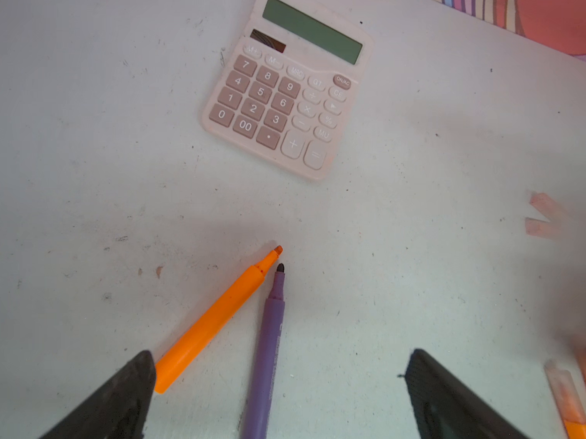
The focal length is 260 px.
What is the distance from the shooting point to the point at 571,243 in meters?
0.30

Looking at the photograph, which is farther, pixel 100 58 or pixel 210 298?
pixel 100 58

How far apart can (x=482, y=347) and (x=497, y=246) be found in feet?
0.32

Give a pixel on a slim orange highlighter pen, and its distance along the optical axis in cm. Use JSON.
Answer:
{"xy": [213, 320], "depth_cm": 17.3}

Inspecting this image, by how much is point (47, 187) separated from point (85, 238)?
0.152 ft

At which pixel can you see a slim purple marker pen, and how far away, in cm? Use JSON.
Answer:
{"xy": [269, 353], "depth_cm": 17.5}

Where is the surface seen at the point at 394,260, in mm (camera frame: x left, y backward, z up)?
(-91, -236, -35)

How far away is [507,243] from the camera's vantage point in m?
0.28

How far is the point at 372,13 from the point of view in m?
0.33

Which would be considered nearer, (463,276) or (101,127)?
(101,127)

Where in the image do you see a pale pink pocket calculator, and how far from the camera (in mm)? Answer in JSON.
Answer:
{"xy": [284, 93], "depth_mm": 232}

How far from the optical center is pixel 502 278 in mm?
262

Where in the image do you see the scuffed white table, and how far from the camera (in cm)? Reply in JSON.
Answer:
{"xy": [28, 153], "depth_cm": 18.3}

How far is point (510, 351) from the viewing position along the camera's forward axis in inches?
9.46

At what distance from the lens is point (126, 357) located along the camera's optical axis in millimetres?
164

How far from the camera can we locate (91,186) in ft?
0.61

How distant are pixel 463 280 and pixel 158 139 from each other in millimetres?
297

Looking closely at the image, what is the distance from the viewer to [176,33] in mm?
246

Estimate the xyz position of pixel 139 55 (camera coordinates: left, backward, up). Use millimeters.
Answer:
(140, -229, 140)

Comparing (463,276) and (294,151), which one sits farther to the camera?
(463,276)

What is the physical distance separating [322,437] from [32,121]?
0.31 metres
